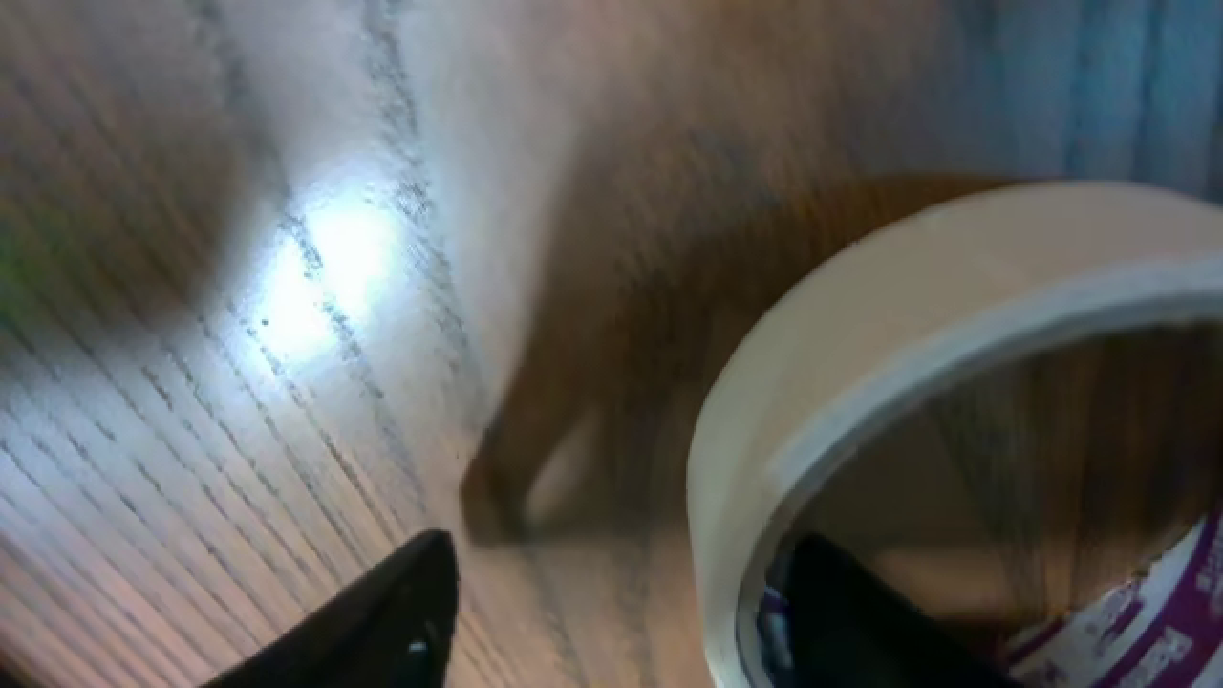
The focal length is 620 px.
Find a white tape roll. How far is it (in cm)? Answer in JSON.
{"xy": [1025, 268], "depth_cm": 5.5}
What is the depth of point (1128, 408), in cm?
8.7
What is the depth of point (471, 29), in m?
0.07
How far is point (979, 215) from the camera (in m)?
0.07
